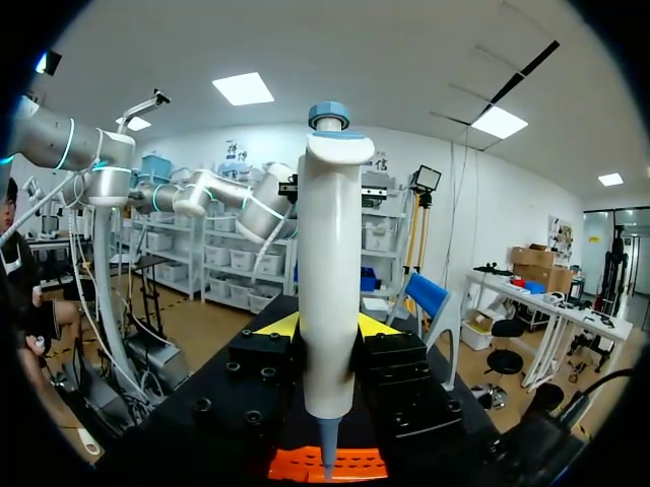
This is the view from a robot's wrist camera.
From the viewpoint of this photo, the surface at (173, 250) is 281 cm away.
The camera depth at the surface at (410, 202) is 221 cm.
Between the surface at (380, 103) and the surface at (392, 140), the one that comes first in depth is the surface at (380, 103).
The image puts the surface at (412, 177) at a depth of 200 cm.
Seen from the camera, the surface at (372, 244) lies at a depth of 214 cm.
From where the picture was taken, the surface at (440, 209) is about 262 cm away.
